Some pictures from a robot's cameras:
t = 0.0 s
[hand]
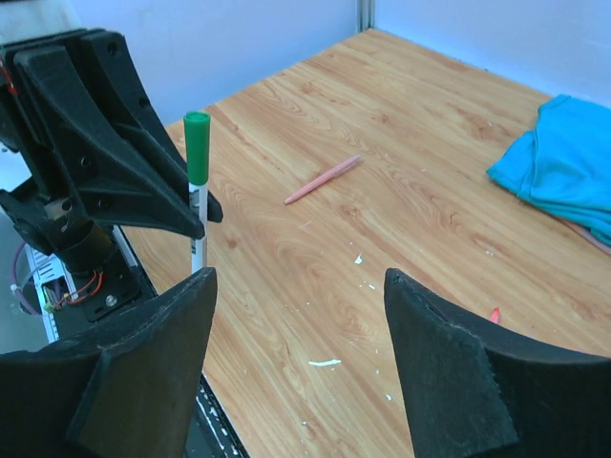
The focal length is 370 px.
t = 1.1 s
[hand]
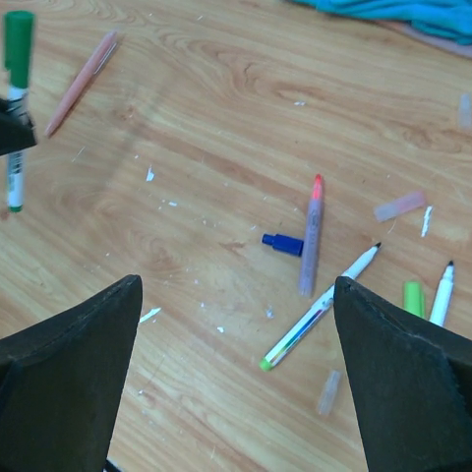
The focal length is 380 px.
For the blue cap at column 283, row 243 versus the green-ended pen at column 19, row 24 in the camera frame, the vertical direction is down.
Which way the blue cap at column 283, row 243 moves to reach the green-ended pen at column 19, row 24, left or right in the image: left.
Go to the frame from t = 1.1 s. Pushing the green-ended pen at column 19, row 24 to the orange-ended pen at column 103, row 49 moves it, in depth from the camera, farther
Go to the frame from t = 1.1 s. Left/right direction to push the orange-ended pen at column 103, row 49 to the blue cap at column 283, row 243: right.
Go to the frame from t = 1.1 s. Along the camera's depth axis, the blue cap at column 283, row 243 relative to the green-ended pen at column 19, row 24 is farther.
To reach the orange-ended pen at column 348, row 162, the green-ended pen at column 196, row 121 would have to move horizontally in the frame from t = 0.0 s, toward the right.
